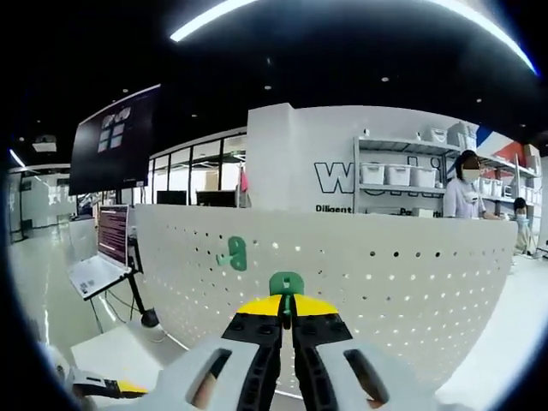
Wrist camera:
| estimated depth of the pegboard mounting plate near [412, 273] (meters) | 0.15 |
| estimated depth of point [319, 208] (meters) | 2.66 |
| estimated depth of point [222, 181] (meters) | 3.75 |
| estimated depth of point [311, 113] (meters) | 2.58 |
| estimated depth of point [426, 119] (meters) | 1.91 |
| estimated depth of point [321, 319] (meters) | 0.08 |
| real distance the pegboard mounting plate near [412, 273] to point [319, 208] (meters) | 2.54 |
